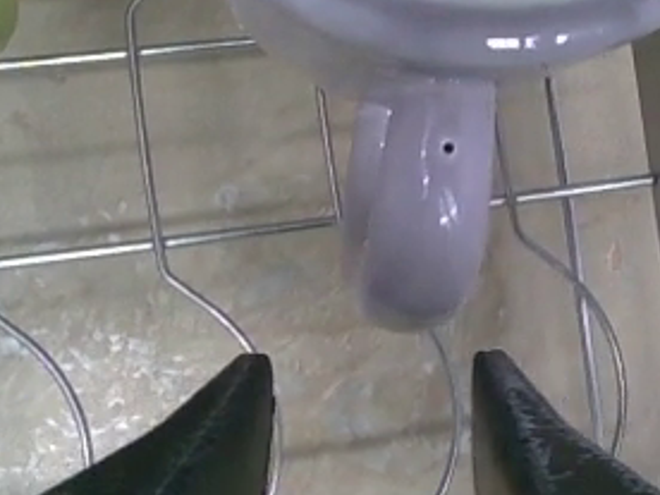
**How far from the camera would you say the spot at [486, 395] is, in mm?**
It's 122 mm away.

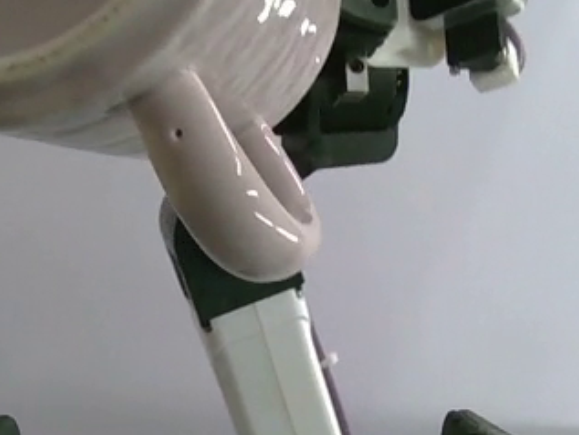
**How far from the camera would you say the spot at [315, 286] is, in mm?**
It's 714 mm away.

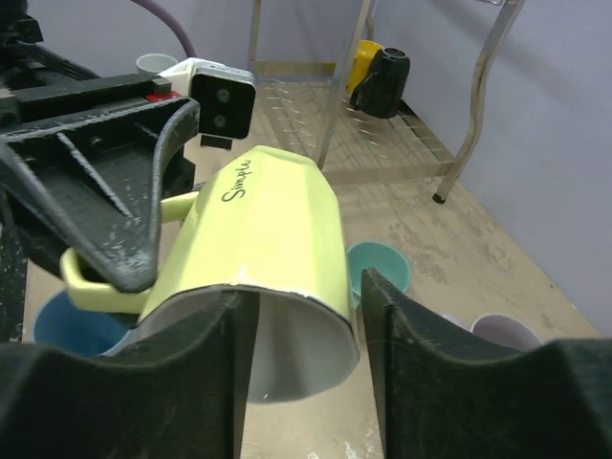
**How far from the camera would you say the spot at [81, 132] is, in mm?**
It's 165 mm away.

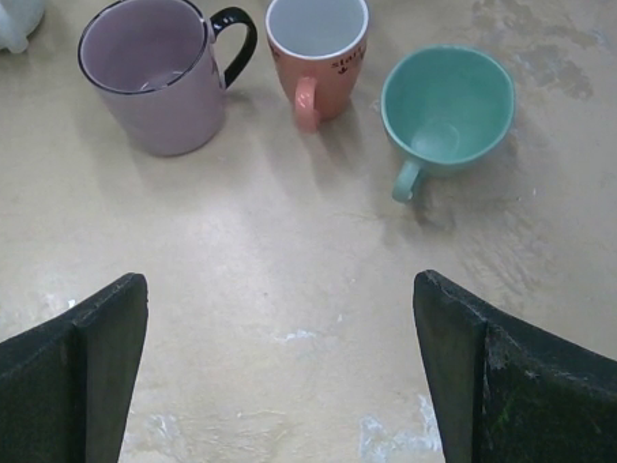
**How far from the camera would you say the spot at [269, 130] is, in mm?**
It's 422 mm away.

